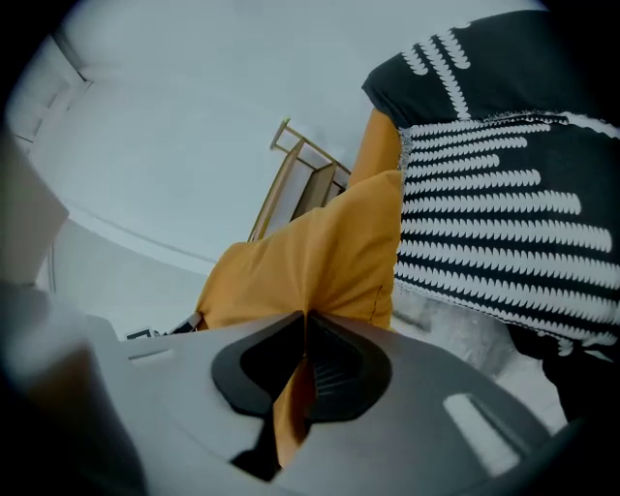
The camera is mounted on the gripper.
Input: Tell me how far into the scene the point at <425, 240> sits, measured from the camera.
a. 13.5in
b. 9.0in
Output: a. 13.5in
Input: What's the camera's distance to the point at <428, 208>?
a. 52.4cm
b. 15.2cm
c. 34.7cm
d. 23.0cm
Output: c. 34.7cm
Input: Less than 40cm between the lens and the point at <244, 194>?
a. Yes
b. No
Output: b. No
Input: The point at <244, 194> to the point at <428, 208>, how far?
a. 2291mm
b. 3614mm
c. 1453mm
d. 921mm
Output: d. 921mm
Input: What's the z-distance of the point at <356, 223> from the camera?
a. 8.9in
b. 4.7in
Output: b. 4.7in
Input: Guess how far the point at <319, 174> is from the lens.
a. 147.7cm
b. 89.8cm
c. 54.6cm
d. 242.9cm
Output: b. 89.8cm
